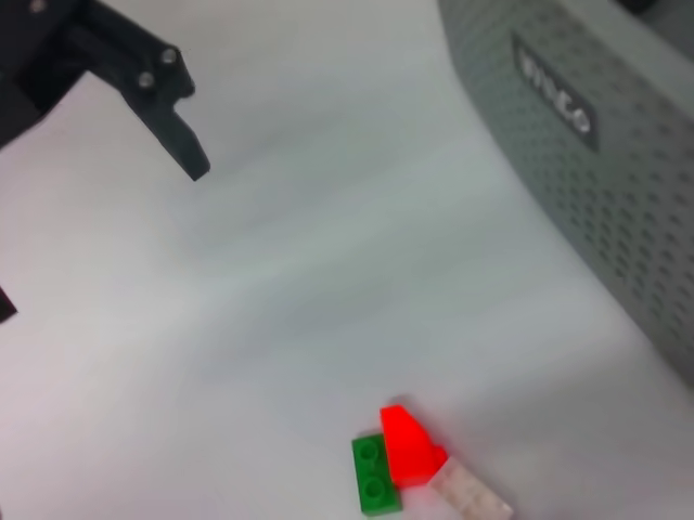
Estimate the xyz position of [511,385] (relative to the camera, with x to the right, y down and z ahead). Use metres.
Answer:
(0.069, 0.053, 0.288)

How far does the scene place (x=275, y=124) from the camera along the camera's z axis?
42.0 cm

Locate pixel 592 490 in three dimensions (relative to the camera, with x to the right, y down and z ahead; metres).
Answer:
(0.093, 0.088, 0.257)

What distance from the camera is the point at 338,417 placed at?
0.992 feet

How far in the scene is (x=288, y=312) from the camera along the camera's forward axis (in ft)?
1.12

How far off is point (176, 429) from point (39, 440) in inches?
3.11

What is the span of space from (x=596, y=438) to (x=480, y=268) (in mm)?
95

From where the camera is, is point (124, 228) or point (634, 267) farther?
point (124, 228)

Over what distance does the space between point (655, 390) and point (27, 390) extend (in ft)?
1.03

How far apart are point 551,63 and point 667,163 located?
56 mm

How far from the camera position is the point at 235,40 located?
0.48 m

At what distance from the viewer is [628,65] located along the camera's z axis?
0.545ft

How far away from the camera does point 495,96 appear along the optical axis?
0.960 feet

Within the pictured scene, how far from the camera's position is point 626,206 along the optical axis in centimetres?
22.1

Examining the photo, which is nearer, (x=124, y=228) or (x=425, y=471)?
(x=425, y=471)

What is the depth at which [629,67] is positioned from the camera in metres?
0.17

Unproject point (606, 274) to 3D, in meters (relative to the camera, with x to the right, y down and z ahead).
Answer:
(0.104, 0.004, 0.273)

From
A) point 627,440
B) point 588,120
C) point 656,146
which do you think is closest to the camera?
point 656,146

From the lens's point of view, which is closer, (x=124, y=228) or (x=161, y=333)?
(x=161, y=333)

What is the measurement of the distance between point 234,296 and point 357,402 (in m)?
0.10

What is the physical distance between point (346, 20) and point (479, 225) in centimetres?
20.4

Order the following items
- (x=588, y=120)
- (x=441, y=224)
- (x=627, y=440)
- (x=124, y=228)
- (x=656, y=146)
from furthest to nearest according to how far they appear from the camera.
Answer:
(x=124, y=228), (x=441, y=224), (x=627, y=440), (x=588, y=120), (x=656, y=146)

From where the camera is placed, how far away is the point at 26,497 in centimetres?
32.8
